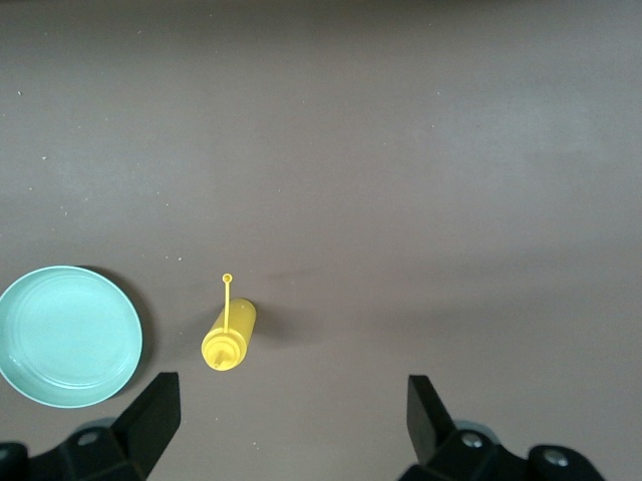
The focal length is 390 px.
camera depth of the mint-green plate @ 69,336: 0.539 m
sensor-to-yellow squeeze bottle @ 232,336 distance: 0.410 m
the point at 604,86 camera depth: 0.550 m
the point at 372,462 camera range: 0.588 m
